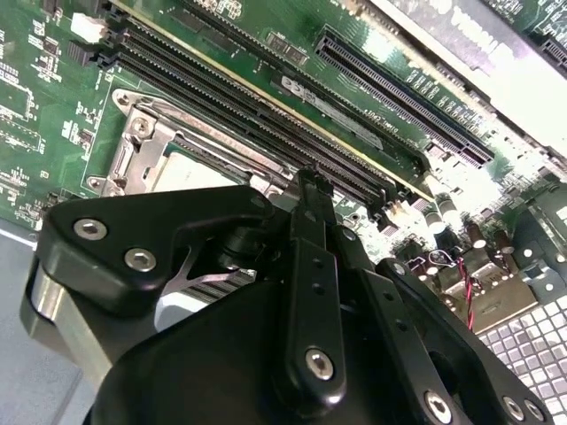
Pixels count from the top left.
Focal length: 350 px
### distance from camera to the cpu at 190,169 in centimeters? Number only.
16.7

### How far are the spot at 170,208 and the cpu at 190,169 from each other in centimeters? Number only.
8.1

### Estimate the camera's range to the spot at 458,39. I need it in centimeters. Number only.
6.7

### quick q: the spot at 165,73 farther from cam than the spot at 345,293?
yes

### what's the real distance the spot at 469,351 to the spot at 345,293
I need it in centimeters. Number only.
3.4

